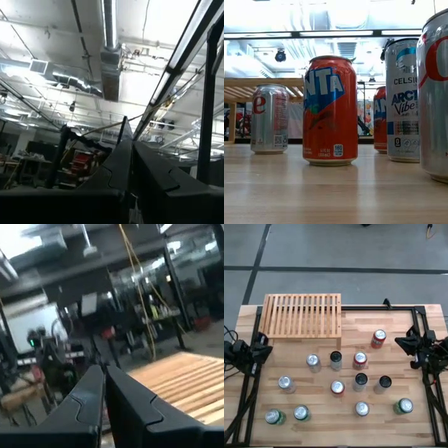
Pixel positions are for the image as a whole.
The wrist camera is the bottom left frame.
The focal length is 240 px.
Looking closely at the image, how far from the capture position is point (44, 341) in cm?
58.0

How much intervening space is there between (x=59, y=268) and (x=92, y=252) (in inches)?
23.25

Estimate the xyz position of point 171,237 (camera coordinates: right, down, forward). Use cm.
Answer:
(96.9, -161.3, 408.4)

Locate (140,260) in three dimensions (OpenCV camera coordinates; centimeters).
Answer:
(45.0, -121.3, 396.8)

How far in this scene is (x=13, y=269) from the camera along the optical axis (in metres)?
3.381

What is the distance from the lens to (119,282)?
3.863m

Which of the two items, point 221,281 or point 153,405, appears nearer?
point 153,405

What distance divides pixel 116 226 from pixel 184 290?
1.525 m

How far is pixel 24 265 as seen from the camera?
11.323 feet

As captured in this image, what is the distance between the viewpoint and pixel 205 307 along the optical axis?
4.136m

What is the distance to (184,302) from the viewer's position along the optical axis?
161.61 inches

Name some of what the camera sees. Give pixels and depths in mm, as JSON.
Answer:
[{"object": "shelf", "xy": [220, 387], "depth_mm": 434}]

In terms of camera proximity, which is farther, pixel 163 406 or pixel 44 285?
pixel 44 285

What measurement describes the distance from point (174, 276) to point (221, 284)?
2.602 feet

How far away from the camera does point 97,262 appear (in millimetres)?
3774

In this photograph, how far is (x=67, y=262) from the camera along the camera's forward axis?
3.636 metres

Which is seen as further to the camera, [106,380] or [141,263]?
[141,263]

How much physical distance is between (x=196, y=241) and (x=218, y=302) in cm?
106.3
